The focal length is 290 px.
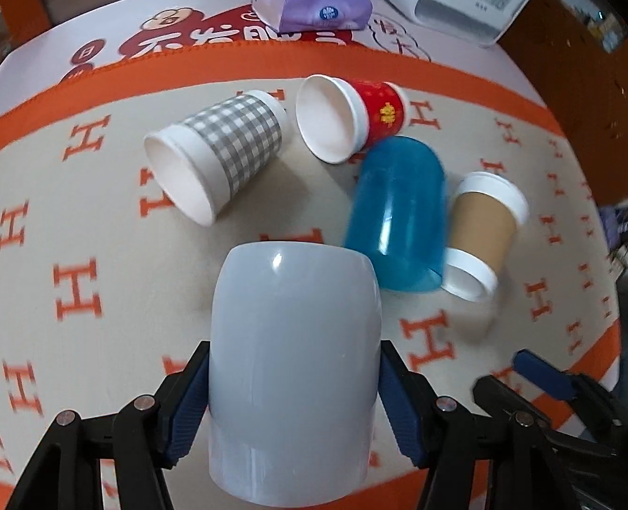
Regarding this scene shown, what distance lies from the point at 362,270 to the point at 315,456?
64mm

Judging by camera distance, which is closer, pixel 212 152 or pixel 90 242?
pixel 212 152

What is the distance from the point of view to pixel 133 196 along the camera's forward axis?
7.44 inches

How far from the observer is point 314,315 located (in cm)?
8.4

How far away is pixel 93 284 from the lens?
16.5 centimetres

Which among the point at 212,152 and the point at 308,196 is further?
the point at 308,196

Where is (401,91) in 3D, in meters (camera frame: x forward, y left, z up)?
(0.208, -0.076, 0.138)

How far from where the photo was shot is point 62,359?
5.60 inches

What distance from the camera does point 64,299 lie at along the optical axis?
0.507ft

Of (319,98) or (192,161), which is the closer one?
(192,161)

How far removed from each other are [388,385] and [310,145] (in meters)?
0.195

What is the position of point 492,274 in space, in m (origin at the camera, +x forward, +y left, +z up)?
(0.175, -0.127, -0.012)

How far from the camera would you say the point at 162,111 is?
215 mm

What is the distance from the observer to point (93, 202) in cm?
18.0

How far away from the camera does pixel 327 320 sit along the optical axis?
0.085 m

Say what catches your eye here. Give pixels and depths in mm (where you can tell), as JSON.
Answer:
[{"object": "brown paper cup", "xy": [485, 233], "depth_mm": 180}, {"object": "pale grey cup", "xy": [292, 368], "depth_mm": 79}, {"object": "blue translucent cup", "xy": [395, 218], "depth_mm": 163}, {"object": "purple tissue pack", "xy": [311, 3]}, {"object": "red cup", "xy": [353, 115], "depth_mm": 177}, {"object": "grey checked cup", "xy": [222, 153], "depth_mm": 150}]

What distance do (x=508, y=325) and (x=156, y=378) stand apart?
30.9 centimetres

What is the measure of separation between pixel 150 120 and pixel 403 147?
21.4 cm
